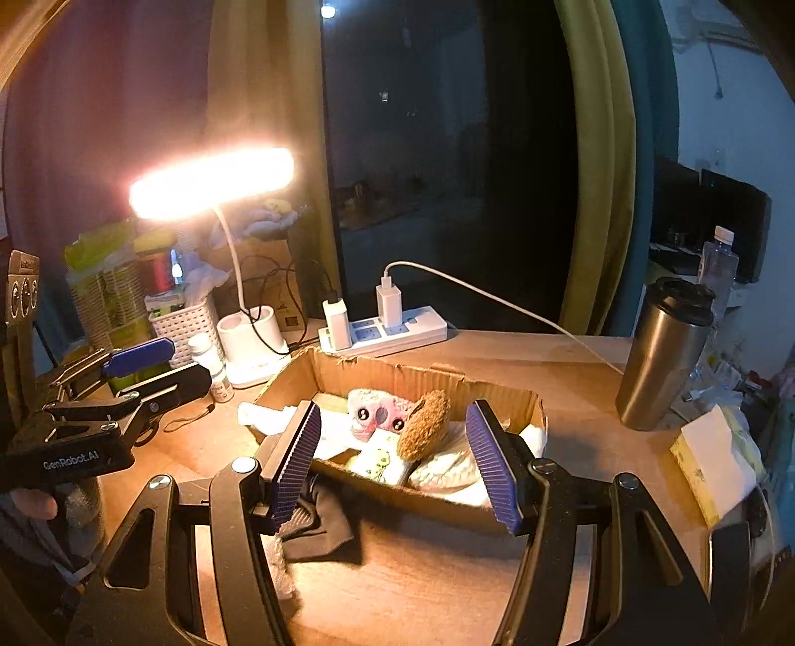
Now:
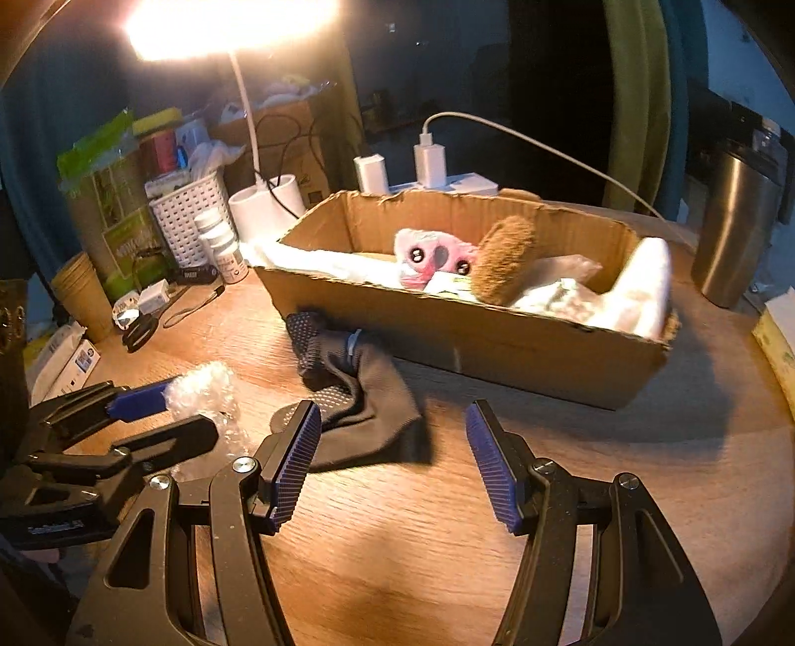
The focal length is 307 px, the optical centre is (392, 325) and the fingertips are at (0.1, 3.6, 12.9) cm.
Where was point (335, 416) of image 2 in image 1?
[300, 530]
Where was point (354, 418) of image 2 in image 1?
[312, 531]
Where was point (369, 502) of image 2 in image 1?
[321, 584]
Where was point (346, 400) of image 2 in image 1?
[307, 520]
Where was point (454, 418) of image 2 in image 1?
[381, 537]
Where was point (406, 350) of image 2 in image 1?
[350, 490]
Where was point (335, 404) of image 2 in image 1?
[300, 522]
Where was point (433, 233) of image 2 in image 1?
[377, 394]
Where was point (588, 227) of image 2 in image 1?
[501, 395]
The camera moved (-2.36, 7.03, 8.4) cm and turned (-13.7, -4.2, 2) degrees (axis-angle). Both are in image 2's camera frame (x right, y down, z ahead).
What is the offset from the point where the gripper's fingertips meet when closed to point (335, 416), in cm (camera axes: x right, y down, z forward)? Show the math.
In image 1: (300, 530)
Lens distortion: too large to triangulate
Estimated depth ≈ 17.0 cm
Right of the camera ≈ -3.3 cm
Down from the camera ≈ 5.3 cm
From the fingertips = (right, down, depth) − fingertips = (-3.3, 5.3, 17.0) − (0.1, 3.6, 12.9) = (-3.4, 1.7, 4.1) cm
Is that point where the fingertips would close? no
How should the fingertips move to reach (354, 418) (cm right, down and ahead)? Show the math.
In image 1: (312, 531)
Lens distortion: too large to triangulate
Estimated depth ≈ 17.2 cm
Right of the camera ≈ -2.2 cm
Down from the camera ≈ 5.4 cm
From the fingertips = (right, down, depth) − fingertips = (-2.2, 5.4, 17.2) − (0.1, 3.6, 12.9) = (-2.3, 1.8, 4.3) cm
Is that point where the fingertips would close? no
